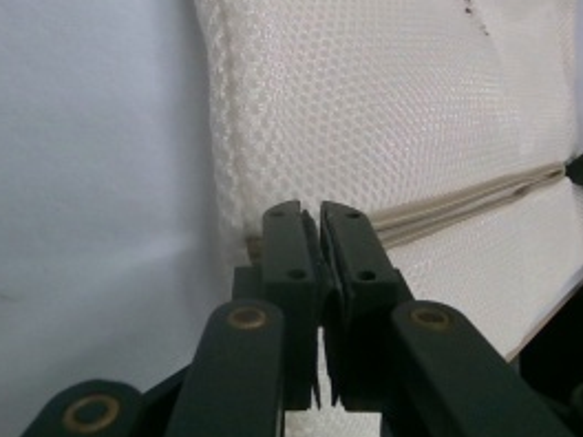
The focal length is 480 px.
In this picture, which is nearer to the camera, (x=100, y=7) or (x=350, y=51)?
(x=100, y=7)

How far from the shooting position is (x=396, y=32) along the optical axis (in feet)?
0.663

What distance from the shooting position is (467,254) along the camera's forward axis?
0.240 metres

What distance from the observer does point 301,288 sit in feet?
0.257

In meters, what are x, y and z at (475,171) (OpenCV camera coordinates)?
(0.094, -0.024, 0.250)

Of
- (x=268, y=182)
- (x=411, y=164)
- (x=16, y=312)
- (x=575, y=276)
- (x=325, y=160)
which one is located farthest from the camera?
(x=575, y=276)

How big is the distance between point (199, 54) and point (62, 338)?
7.5cm

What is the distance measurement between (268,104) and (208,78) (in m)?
0.019

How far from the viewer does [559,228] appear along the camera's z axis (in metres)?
0.362

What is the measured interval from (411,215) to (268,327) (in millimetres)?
142

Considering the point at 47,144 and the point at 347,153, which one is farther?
the point at 347,153

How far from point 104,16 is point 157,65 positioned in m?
0.017

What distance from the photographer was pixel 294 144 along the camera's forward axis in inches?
5.82

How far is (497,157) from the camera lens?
274mm

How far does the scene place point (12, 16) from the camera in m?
0.101

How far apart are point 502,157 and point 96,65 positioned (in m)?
0.236

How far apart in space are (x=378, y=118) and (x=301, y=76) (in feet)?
0.138

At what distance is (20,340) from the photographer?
100mm

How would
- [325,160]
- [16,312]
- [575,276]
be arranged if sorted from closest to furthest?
1. [16,312]
2. [325,160]
3. [575,276]

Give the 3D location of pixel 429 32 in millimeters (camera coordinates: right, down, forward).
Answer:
(64, -87, 225)

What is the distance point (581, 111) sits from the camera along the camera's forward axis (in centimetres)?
46.7

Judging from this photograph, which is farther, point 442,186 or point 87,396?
point 442,186

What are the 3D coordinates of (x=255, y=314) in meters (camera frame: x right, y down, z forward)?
(-0.006, 0.014, 0.072)
